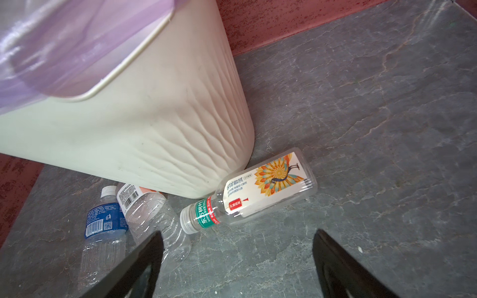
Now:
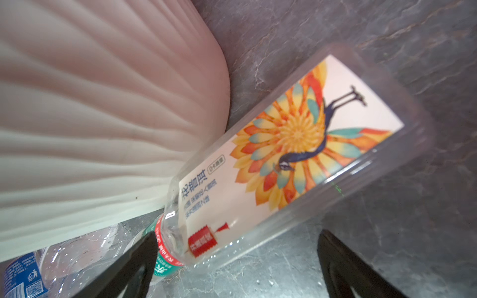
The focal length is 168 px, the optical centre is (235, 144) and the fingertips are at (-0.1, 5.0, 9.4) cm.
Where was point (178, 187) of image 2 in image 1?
[226, 183]
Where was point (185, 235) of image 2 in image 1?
[227, 201]
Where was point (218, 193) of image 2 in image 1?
[246, 187]
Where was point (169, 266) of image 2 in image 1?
[209, 220]
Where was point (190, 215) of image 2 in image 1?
[232, 193]
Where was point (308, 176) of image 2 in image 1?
[279, 186]
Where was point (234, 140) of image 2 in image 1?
[256, 169]
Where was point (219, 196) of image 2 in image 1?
[246, 188]
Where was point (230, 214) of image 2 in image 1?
[250, 195]
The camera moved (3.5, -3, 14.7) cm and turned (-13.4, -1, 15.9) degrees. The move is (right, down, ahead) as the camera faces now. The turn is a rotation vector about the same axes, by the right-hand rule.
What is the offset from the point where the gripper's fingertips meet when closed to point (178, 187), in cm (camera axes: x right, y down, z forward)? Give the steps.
Same point in image 1: (226, 183)
Lens distortion: small
With the camera's turn undone = (226, 183) rotated by (13.4, 1, -15.9) degrees = (234, 144)
Disparity in x = 234 - 178 = 56 px
Pixels from centre = 234 - 235 = -1 px
Depth = (focal length × move right - pixels from centre × move ahead) / disparity = (168 × 3.5 - (-1) × 14.7) / 56 = (588 - (-14.7)) / 56 = 602.7 / 56 = 10.8 cm
Right of the camera ≈ -3.7 cm
Down from the camera ≈ 2.6 cm
From the fingertips = (right, down, depth) - fingertips = (-3.7, 2.6, 10.8) - (-0.1, 5.0, 9.4) = (-3.6, -2.4, 1.4) cm
If I closed now, would that point be between the fingertips? no
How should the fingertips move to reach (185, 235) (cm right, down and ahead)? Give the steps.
Same point in image 1: (227, 201)
Lens distortion: small
With the camera's turn undone = (227, 201) rotated by (13.4, 1, -15.9) degrees = (240, 160)
Disparity in y = 160 - 235 = -75 px
Pixels from centre = 160 - 144 = 16 px
Depth = (focal length × move down - pixels from centre × move ahead) / disparity = (168 × (-3) - 16 × 14.7) / (-75) = (-504 - 235.2) / (-75) = -739.2 / (-75) = 9.9 cm
Right of the camera ≈ -2.9 cm
Down from the camera ≈ 5.0 cm
From the fingertips = (right, down, depth) - fingertips = (-2.9, 5.0, 9.9) - (-0.1, 5.0, 9.4) = (-2.8, 0.0, 0.5) cm
If I closed now, would that point be between the fingertips? maybe
